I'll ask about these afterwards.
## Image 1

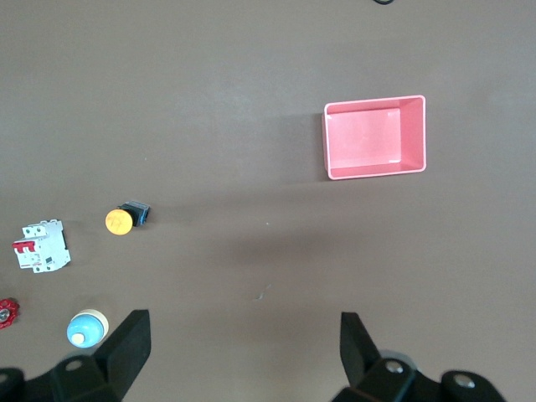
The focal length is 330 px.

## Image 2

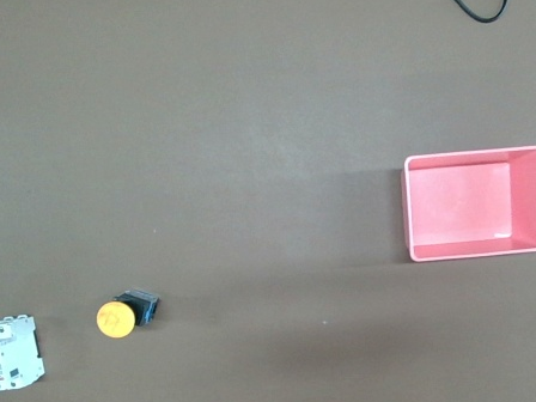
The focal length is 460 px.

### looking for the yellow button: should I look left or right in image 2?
left

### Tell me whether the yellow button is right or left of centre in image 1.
left

